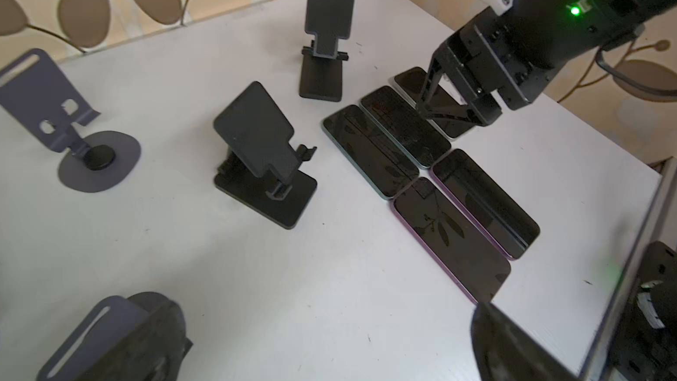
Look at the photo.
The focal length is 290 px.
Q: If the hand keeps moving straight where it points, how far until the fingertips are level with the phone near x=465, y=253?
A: 20 centimetres
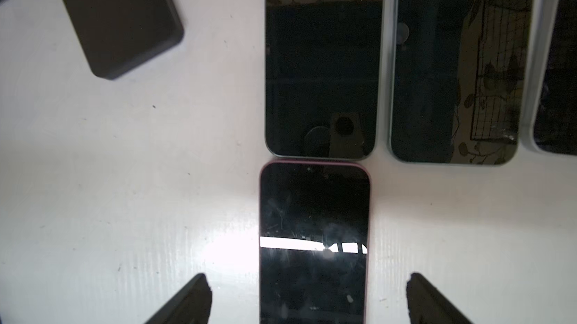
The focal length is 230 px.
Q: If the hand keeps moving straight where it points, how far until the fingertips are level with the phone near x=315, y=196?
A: 6 centimetres
